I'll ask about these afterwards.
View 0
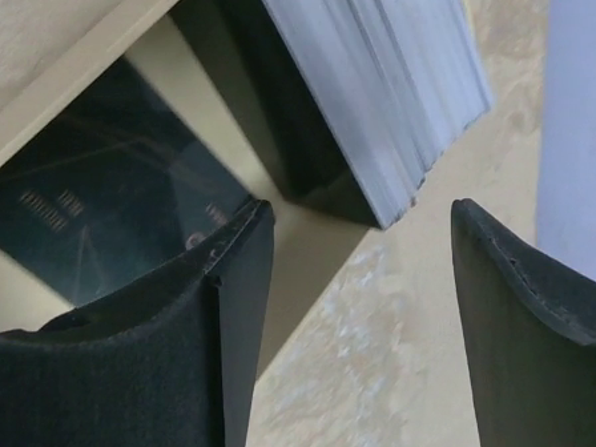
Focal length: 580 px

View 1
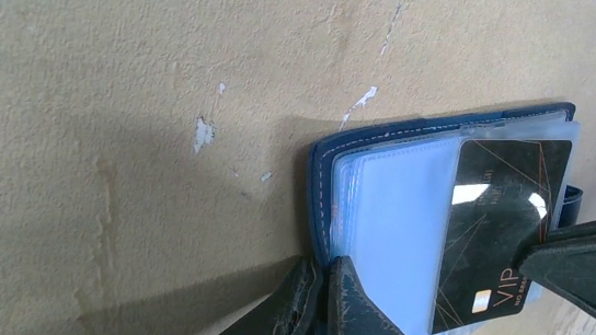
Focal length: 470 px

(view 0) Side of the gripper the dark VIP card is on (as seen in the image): left
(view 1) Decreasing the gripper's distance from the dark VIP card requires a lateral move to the right.
